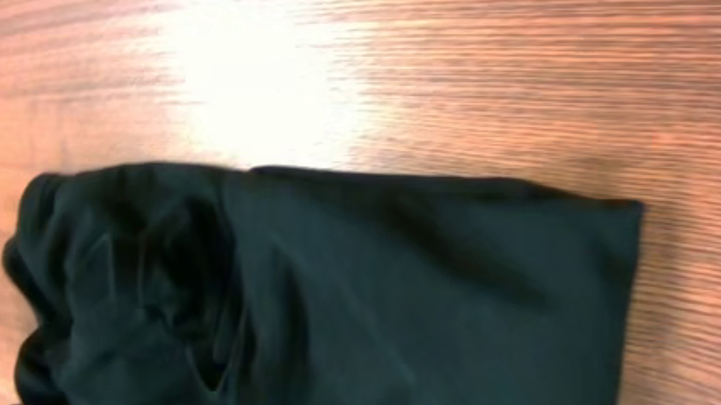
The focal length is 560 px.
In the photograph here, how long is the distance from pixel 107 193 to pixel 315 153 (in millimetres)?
132

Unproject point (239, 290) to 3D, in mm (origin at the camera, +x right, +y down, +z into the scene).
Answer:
(-62, 45, 279)

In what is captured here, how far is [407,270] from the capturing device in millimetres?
243

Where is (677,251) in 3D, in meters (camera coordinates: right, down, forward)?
(0.118, 0.019, 0.216)

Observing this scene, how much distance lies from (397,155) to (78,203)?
0.630ft

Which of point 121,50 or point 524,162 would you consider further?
point 121,50

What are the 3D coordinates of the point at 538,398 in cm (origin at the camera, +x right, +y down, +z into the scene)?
(7.0, 7.8, 22.3)

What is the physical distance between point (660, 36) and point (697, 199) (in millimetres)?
61

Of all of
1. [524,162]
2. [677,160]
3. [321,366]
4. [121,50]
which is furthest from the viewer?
[121,50]

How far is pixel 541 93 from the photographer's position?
23.3cm

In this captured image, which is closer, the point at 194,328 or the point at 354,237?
the point at 354,237

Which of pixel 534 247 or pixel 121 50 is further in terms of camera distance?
pixel 121 50

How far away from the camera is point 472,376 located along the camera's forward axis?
0.764ft

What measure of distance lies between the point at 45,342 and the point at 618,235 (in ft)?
1.102

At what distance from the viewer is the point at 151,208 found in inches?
12.08

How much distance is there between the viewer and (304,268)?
0.264 meters

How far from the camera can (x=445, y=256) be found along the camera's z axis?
0.240m

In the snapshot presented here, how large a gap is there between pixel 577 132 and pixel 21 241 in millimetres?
325

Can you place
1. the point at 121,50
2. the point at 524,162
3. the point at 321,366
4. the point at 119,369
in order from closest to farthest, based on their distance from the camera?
the point at 524,162 < the point at 321,366 < the point at 119,369 < the point at 121,50

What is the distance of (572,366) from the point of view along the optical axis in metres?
0.219

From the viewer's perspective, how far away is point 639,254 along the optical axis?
0.219 m

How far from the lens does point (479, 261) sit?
236 millimetres

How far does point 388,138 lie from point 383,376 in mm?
110
